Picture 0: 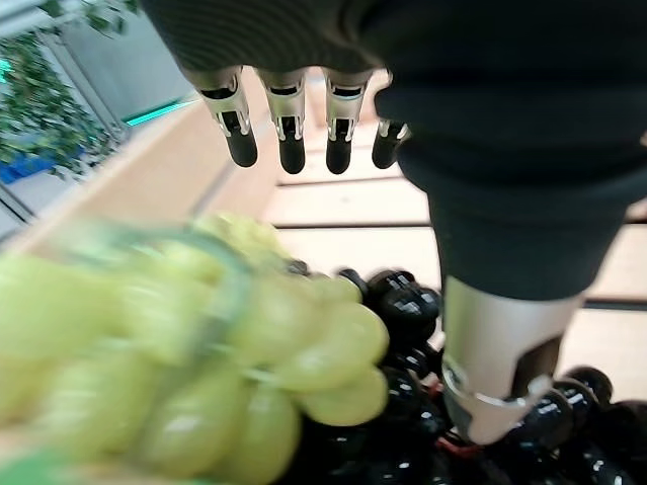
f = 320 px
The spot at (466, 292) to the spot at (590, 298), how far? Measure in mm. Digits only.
220

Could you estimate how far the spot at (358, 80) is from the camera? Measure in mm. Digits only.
124

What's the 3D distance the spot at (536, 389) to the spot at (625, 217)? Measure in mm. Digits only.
45

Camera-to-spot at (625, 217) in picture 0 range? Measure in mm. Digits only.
50

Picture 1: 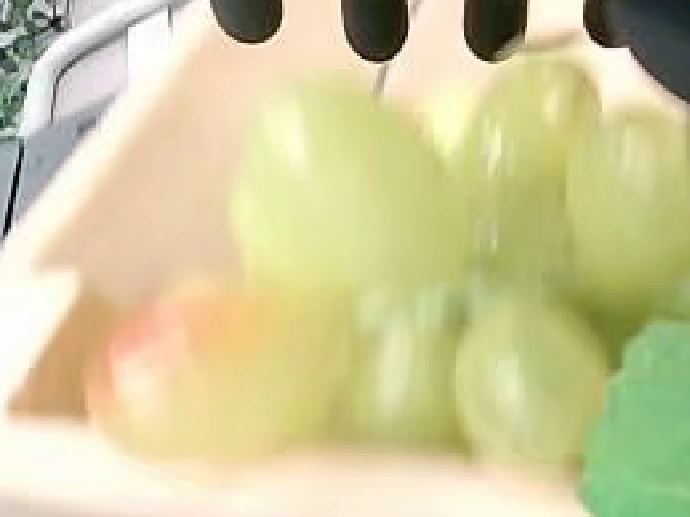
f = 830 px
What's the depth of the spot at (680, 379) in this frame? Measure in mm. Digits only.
93

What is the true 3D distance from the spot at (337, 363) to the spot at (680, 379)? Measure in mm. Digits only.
55

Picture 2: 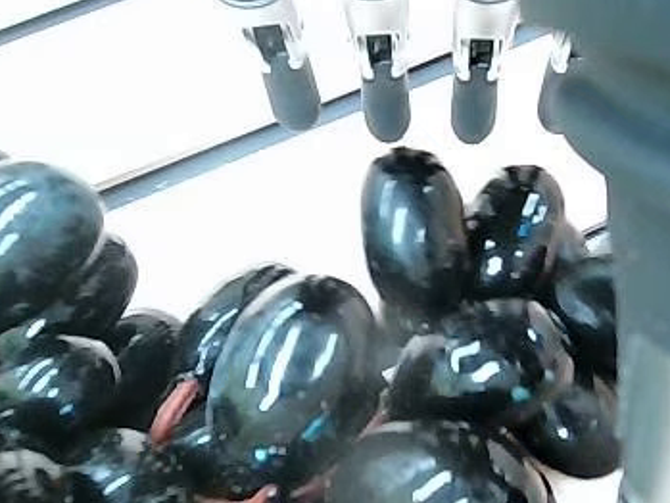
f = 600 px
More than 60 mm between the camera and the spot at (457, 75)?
yes

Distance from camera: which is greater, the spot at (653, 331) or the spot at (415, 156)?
spot at (415, 156)

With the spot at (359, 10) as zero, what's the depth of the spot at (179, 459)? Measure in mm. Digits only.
-24

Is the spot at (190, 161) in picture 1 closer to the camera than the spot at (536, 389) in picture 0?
no

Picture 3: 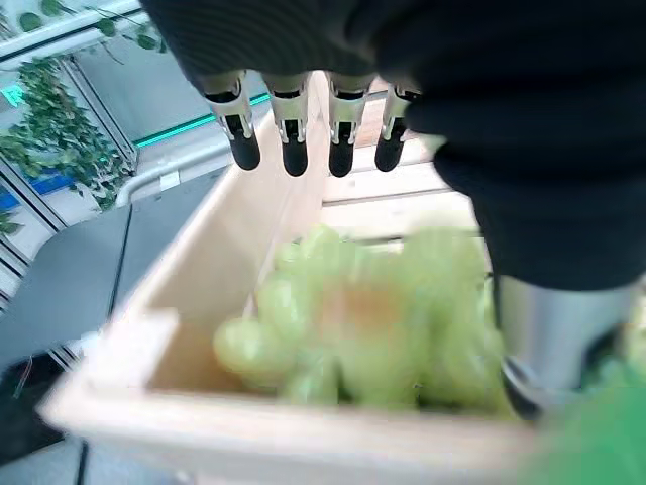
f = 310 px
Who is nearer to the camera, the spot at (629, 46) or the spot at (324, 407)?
spot at (629, 46)

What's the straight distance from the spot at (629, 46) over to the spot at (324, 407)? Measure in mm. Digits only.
120

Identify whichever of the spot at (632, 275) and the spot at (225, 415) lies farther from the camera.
spot at (225, 415)

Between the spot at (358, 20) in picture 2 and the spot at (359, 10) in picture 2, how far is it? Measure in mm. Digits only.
3

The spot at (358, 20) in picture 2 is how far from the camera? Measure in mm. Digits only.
147

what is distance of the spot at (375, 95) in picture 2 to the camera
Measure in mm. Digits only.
161

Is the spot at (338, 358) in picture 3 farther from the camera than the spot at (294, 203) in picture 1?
no

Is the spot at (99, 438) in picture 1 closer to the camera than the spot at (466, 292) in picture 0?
no

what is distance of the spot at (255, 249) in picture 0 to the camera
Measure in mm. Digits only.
124

